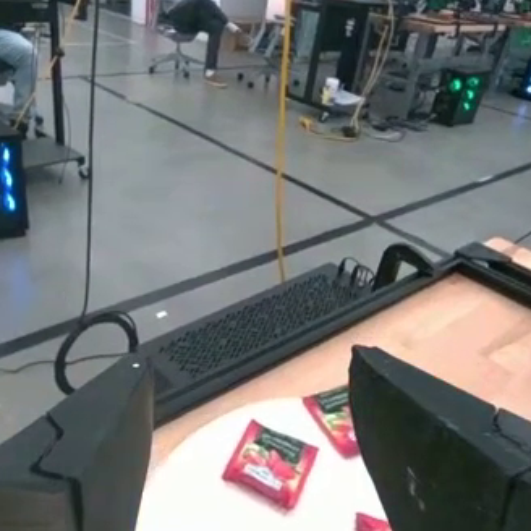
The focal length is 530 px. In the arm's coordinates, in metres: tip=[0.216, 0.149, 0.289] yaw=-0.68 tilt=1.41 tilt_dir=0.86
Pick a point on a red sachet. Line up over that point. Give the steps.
Red sachet: pixel (271, 460)
Where the gripper would land: below the picture
Gap right in the picture ≈ 0.086 m
Gap up in the picture ≈ 0.220 m
Picture right, in the arm's axes = (cos(yaw), sin(yaw)) = (cos(-0.68), sin(-0.68)) = (0.778, -0.629)
Picture up, in the arm's axes = (-sin(yaw), cos(yaw)) = (0.629, 0.778)
Move = gap right * picture right + gap up * picture up = 0.086 * (0.778, -0.629) + 0.220 * (0.629, 0.778) = (0.205, 0.117) m
Target = tip + move = (0.216, 0.149) + (0.205, 0.117) = (0.421, 0.266) m
Length of the move = sqrt(0.205^2 + 0.117^2) = 0.236 m
Lined up already (within 0.02 m)? 0.236 >= 0.02, so no
